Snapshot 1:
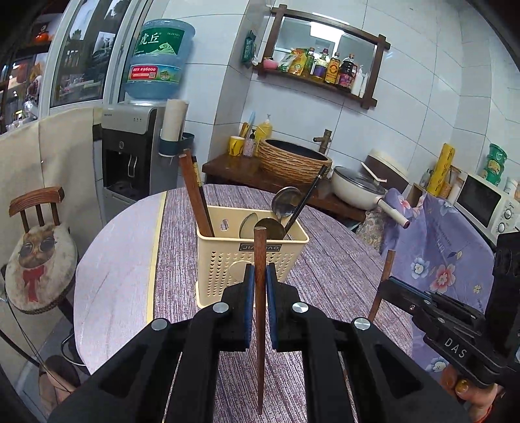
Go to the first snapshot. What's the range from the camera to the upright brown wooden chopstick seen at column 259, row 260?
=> about 12 centimeters
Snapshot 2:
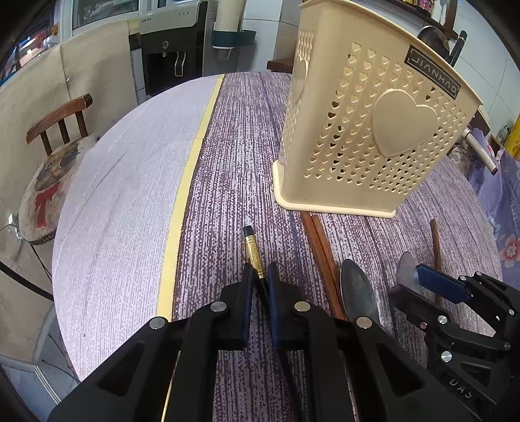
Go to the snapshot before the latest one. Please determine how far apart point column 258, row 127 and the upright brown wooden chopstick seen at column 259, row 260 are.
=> about 114 centimeters
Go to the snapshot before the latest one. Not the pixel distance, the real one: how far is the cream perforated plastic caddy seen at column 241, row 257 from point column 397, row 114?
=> about 135 centimeters
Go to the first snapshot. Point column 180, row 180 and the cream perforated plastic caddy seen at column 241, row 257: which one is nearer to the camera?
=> the cream perforated plastic caddy seen at column 241, row 257
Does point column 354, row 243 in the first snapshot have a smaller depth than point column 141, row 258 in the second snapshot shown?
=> nope
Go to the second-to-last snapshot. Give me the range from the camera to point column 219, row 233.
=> about 29 centimeters
